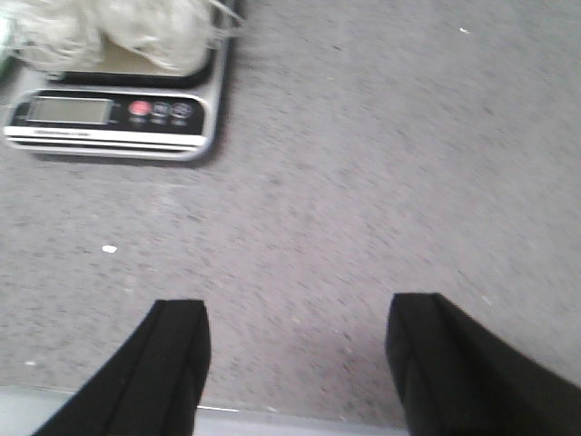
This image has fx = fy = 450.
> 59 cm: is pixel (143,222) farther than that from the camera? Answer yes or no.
no
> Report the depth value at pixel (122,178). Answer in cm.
32.1 cm
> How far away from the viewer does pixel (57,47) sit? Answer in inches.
12.7 in
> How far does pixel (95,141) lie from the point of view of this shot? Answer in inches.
12.3 in
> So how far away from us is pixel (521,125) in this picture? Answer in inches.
13.1 in
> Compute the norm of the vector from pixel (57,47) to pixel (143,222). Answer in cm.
14.3 cm
